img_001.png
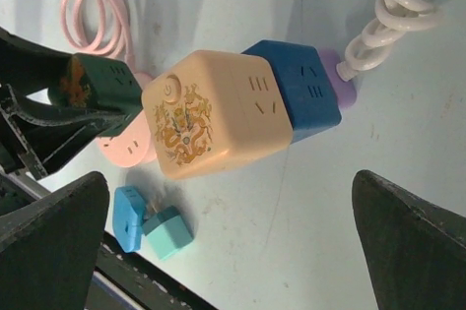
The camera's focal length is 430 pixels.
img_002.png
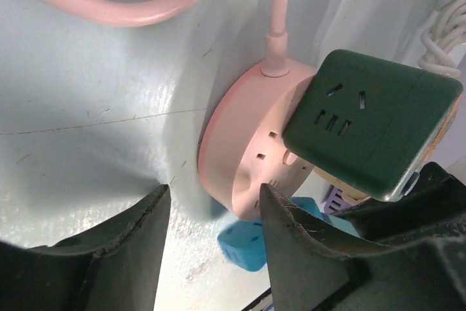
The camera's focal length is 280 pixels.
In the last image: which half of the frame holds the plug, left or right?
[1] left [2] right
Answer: [2] right
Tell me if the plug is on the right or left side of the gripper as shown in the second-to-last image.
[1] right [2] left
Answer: [1] right
